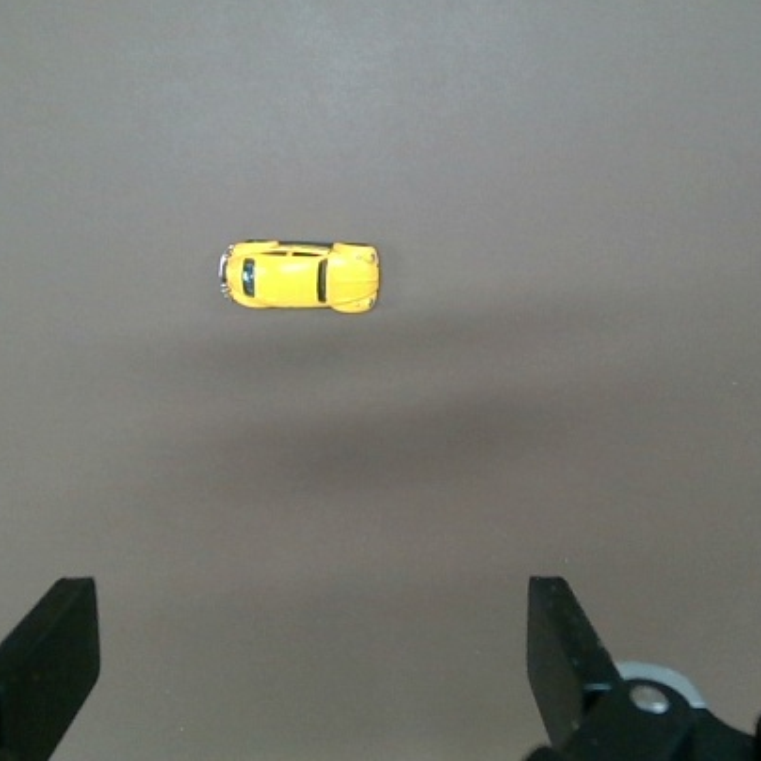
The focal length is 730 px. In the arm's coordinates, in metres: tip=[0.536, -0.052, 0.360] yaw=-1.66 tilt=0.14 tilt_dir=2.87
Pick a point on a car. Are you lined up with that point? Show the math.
Car: at (262, 272)
Spot straight below the gripper: (358, 297)
Error right in the picture ~ -0.063 m
Error up in the picture ~ 0.020 m
Picture right, in the arm's axes = (cos(yaw), sin(yaw)) = (cos(-1.66), sin(-1.66)) = (-0.089, -0.996)
Picture up, in the arm's axes = (-sin(yaw), cos(yaw)) = (0.996, -0.089)
Move = error right * picture right + error up * picture up = -0.063 * (-0.089, -0.996) + 0.020 * (0.996, -0.089) = (0.026, 0.061) m
Goal = tip + move = (0.536, -0.052) + (0.026, 0.061) = (0.562, 0.009) m
Distance to move = sqrt(0.026**2 + 0.061**2) = 0.066 m
Lined up (within 0.02 m)? 0.066 >= 0.02, so no
